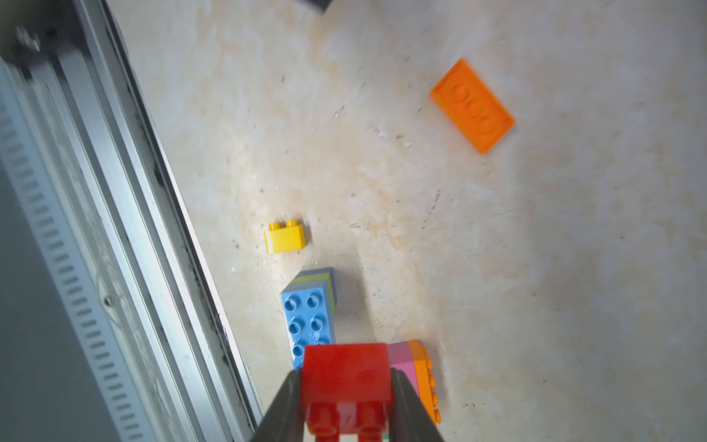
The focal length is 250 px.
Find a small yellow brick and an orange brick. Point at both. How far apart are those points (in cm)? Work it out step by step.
Small yellow brick: pixel (283, 240), depth ≈ 21.6 cm
Orange brick: pixel (462, 95), depth ≈ 19.6 cm
Difference across the image ≈ 18.2 cm
Depth difference = 21.6 − 19.6 = 2.0 cm
Total distance = √(difference across the image² + depth difference²) = √(18.2² + 2.0²) = 18.3 cm
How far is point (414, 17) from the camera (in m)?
0.20
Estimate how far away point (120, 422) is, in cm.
25.8
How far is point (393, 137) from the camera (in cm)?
21.4
